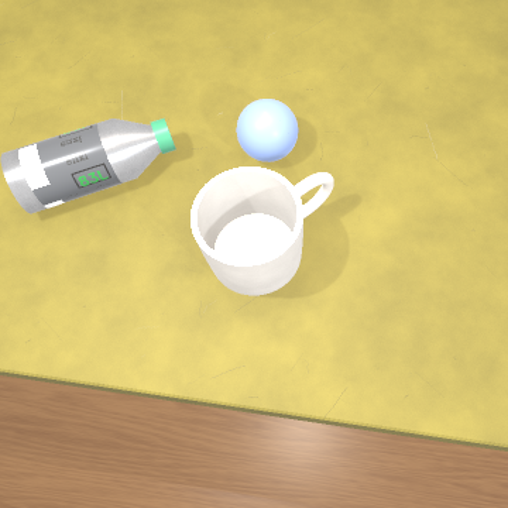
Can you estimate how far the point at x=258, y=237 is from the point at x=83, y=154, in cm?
16
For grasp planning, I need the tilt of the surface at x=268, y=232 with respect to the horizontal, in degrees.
0
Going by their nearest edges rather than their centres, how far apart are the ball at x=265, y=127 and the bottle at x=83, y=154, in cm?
6
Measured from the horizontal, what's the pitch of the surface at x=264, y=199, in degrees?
88
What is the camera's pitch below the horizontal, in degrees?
65
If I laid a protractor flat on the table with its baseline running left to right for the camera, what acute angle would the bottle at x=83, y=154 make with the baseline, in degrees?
20
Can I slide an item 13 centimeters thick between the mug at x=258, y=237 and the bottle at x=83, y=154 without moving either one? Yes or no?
no
